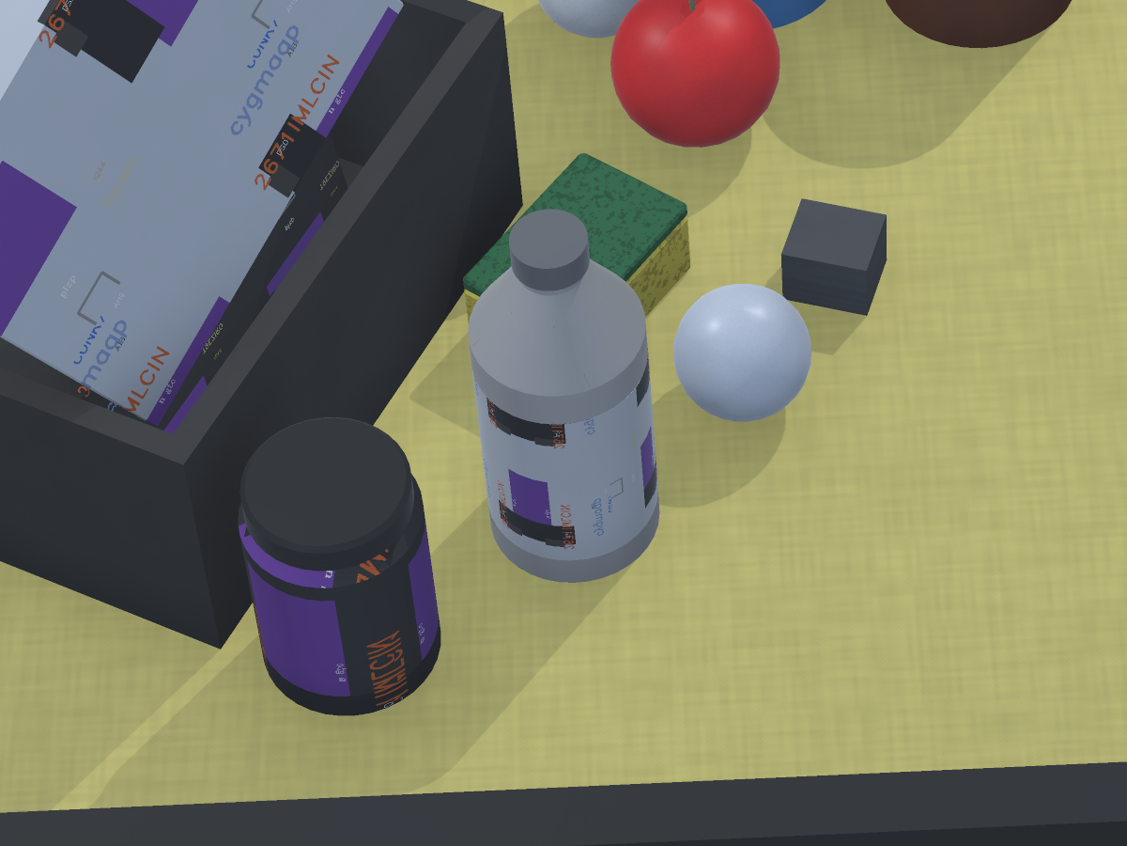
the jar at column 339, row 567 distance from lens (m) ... 1.75
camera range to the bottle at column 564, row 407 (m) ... 1.77
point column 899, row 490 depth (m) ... 1.88
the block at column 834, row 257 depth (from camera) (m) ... 1.92
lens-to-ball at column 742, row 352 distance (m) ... 1.87
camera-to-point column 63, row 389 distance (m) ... 1.84
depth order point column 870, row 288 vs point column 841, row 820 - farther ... point column 870, row 288
